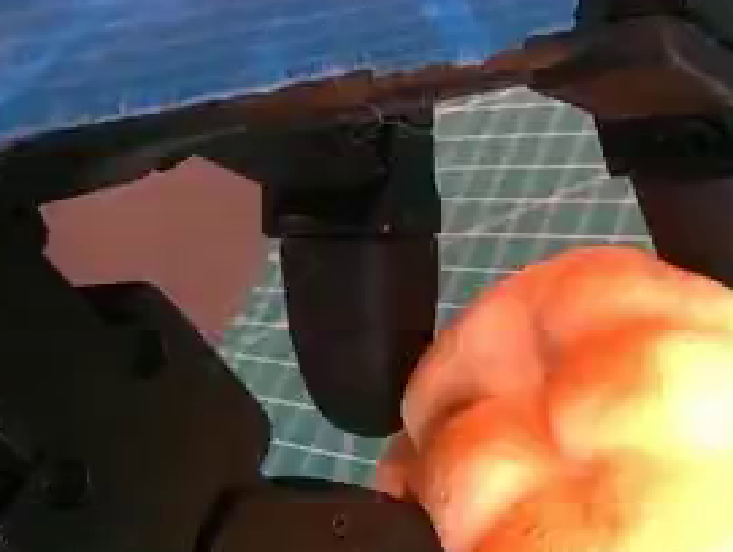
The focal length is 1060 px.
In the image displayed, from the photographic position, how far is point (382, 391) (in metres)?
0.145

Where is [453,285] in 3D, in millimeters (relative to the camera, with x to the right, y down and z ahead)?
(21, 2, 247)

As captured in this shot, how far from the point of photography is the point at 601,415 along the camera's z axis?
117 mm

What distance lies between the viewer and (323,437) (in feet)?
0.803

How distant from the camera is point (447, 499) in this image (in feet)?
0.408

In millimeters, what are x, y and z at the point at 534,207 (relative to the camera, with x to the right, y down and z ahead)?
(39, -16, 245)

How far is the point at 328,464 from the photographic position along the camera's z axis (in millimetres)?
239

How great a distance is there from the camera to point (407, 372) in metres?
0.145

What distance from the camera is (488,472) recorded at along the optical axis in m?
0.123

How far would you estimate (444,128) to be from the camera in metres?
0.280

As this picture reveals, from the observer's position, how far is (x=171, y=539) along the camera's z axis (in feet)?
0.289
